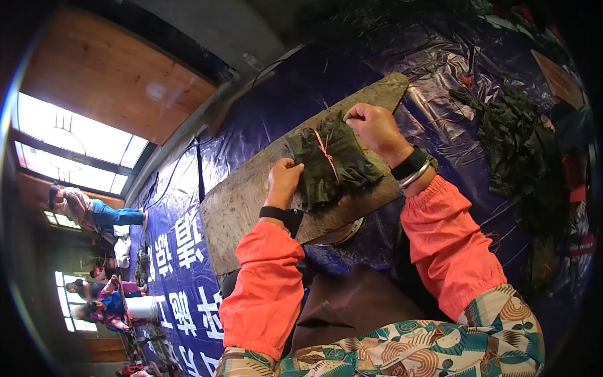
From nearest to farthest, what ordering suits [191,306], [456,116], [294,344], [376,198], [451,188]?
[451,188] → [294,344] → [376,198] → [456,116] → [191,306]

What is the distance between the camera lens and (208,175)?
4.410 feet

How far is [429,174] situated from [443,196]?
0.041 meters

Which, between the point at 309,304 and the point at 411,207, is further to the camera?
the point at 309,304

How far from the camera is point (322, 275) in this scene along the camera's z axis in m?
0.529

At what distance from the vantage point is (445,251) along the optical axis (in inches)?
8.96

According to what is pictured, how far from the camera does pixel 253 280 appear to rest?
276 millimetres

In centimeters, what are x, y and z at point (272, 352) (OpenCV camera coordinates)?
(-4.0, 22.2, 19.8)

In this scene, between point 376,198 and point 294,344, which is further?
point 376,198

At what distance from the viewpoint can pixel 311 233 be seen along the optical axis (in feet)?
1.476

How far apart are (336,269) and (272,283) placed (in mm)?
546

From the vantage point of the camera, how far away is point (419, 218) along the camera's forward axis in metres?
0.263

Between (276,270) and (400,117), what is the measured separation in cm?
81.1

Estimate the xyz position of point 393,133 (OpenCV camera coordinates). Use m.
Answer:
(0.141, -0.085, 0.272)

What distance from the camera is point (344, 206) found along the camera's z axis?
428 millimetres

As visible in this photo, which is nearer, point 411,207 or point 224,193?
point 411,207

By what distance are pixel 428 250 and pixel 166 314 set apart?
90.05 inches

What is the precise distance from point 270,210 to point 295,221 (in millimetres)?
71

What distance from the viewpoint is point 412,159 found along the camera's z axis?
25.4 centimetres

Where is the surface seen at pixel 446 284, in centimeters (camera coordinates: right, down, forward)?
(20.4, 13.5, 19.7)

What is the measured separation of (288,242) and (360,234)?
1.685ft

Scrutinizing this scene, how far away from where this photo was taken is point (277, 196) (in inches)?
14.76

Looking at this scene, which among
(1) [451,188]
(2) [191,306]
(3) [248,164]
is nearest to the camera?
(1) [451,188]
